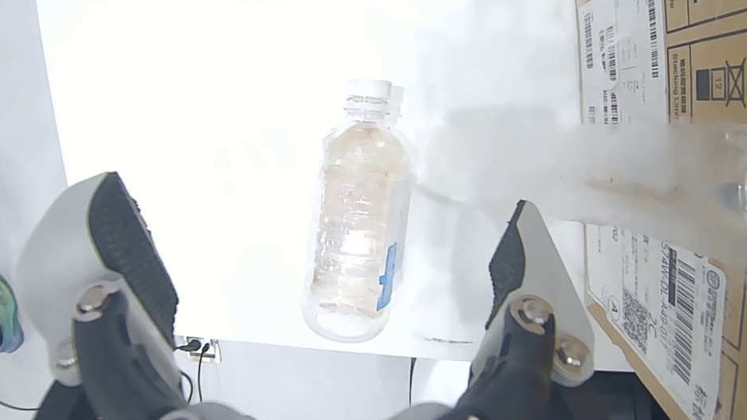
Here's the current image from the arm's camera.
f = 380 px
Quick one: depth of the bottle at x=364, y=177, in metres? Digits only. 0.265
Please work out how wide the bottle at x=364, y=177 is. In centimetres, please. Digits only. 6.6
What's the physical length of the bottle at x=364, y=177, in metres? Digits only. 0.181
